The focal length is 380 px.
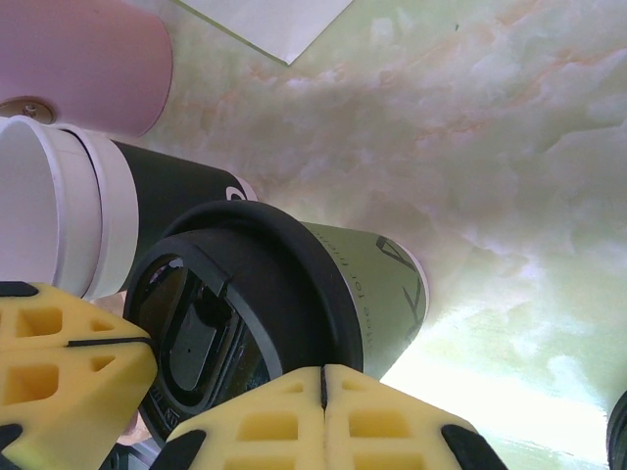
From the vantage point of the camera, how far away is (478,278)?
17.9 cm

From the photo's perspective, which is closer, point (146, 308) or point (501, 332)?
point (146, 308)

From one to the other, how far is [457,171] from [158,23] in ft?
0.870

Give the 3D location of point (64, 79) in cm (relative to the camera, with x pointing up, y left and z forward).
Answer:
(10.3, 16.7, 24.9)

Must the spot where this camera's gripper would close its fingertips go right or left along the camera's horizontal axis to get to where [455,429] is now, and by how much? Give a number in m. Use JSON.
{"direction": "right", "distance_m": 0.021}

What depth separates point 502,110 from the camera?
0.170 m

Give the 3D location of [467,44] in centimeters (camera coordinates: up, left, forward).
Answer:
(9.0, -7.1, 17.8)

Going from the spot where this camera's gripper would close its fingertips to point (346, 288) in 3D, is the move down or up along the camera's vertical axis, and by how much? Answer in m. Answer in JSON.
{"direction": "up", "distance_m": 0.023}

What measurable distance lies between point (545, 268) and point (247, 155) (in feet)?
0.616

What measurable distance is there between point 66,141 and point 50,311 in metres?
0.083

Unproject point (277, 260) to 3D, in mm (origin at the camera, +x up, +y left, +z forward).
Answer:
(-7, 10, 100)

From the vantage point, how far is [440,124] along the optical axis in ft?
0.610

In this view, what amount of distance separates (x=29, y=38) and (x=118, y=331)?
21.8cm

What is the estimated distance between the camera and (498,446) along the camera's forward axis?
0.577ft

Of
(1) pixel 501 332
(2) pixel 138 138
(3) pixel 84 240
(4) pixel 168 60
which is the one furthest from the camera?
(2) pixel 138 138

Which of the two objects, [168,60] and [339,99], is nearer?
[339,99]

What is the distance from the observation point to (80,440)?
0.092 m

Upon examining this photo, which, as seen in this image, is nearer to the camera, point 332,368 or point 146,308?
point 332,368

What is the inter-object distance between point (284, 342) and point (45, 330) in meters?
0.075

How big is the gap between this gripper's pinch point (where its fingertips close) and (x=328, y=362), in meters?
0.005

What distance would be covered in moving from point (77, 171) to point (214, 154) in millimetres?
133

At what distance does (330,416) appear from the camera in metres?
0.067

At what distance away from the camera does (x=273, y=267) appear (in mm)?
98

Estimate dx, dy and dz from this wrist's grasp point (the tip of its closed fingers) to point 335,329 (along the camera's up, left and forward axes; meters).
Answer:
(0.013, -0.003, 0.001)

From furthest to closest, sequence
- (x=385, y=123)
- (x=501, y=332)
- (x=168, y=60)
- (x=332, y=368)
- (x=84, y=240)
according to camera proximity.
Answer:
(x=168, y=60), (x=385, y=123), (x=501, y=332), (x=84, y=240), (x=332, y=368)

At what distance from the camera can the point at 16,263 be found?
19.3cm

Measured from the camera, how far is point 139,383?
0.357 ft
